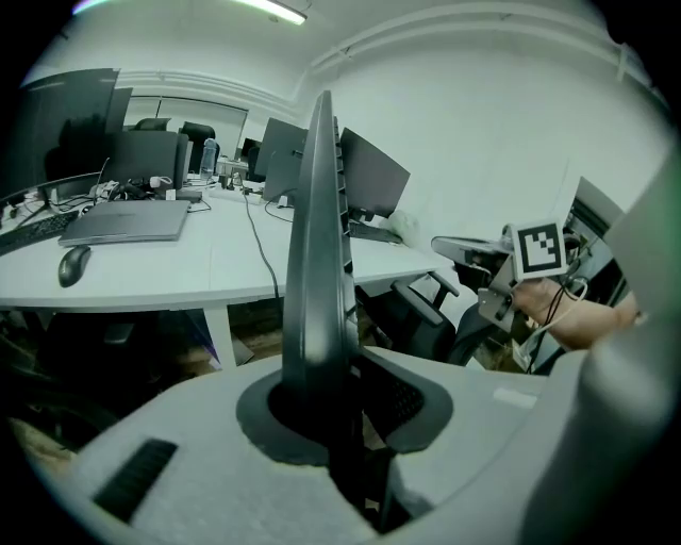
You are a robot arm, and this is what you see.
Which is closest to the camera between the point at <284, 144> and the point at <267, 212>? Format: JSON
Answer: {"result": "point at <267, 212>"}
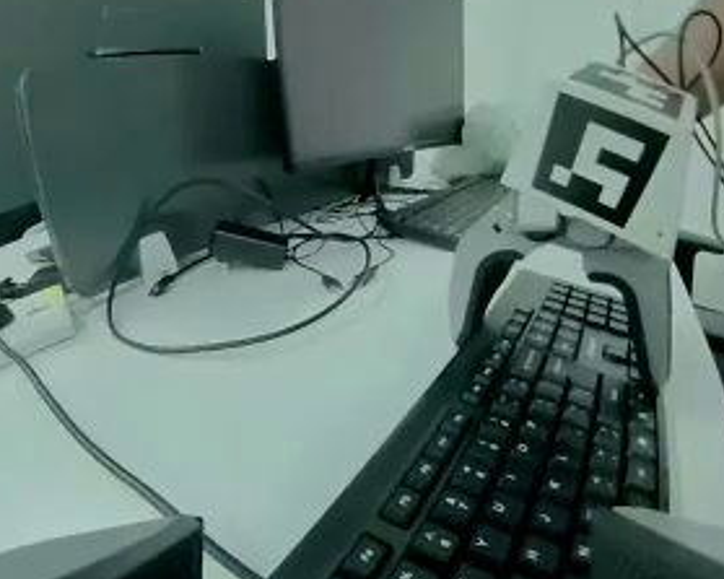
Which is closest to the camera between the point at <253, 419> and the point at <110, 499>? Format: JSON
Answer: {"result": "point at <110, 499>"}
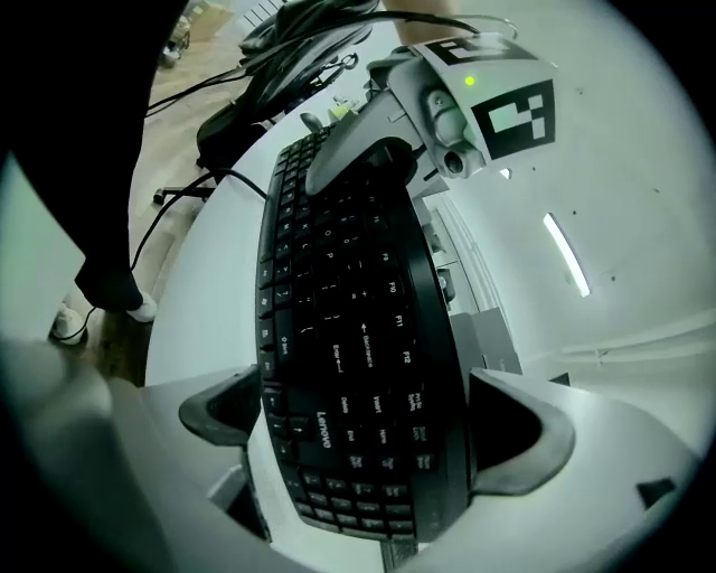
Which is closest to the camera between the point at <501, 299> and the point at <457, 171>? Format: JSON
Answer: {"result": "point at <457, 171>"}
